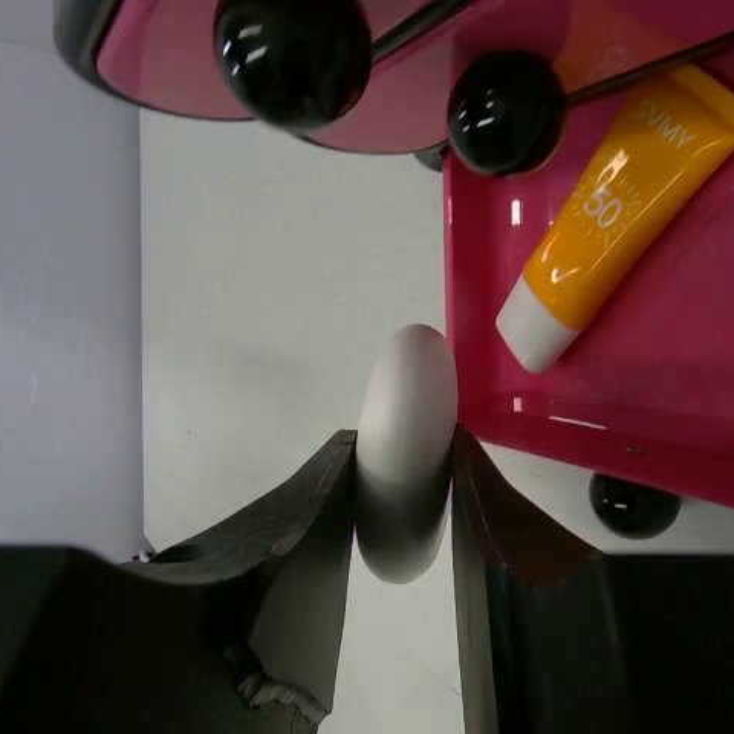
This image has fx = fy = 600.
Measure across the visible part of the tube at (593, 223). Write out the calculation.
Actual span ≈ 11.5 cm
Edge pixels: (499, 331), (719, 82)
Span in the image = √((719 − 499)² + (331 − 82)²) = 332 px
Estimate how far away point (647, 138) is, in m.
0.19
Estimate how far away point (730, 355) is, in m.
0.19
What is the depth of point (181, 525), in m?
0.76
